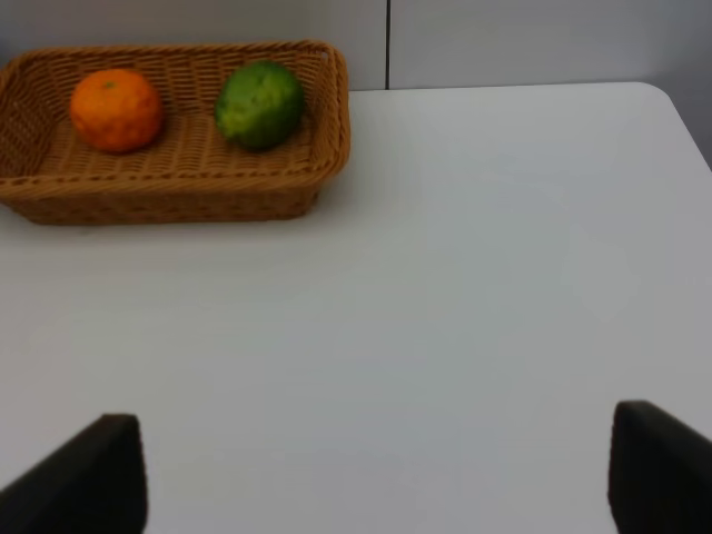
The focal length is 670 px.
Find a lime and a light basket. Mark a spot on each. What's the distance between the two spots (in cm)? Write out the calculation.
Lime: at (259, 102), depth ≈ 55.9 cm
Light basket: at (168, 200), depth ≈ 51.5 cm
Difference in the image plane ≈ 10.7 cm
Depth difference = 55.9 - 51.5 = 4.4 cm
Straight-line distance = sqrt(difference in the image plane^2 + depth difference^2) = sqrt(10.7^2 + 4.4^2) = 11.6 cm
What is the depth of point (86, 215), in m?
0.530
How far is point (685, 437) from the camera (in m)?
0.102
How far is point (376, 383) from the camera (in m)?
0.441
